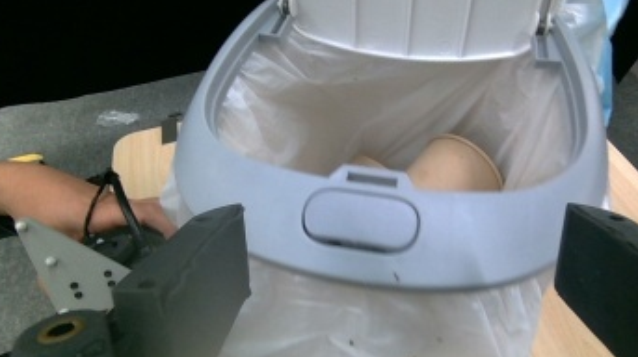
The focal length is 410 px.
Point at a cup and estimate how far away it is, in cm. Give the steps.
Location: (452, 168)
Endpoints: (413, 162), (491, 162)
Apparent size = 491 - 413 = 78 px
Real size: about 5.7 cm
Distance from the camera = focal length * real size / apparent size = 410 * 5.7 / 78 = 30.0 cm
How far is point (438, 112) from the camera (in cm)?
30.8
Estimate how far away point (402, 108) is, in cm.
31.3
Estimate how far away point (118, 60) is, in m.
1.326
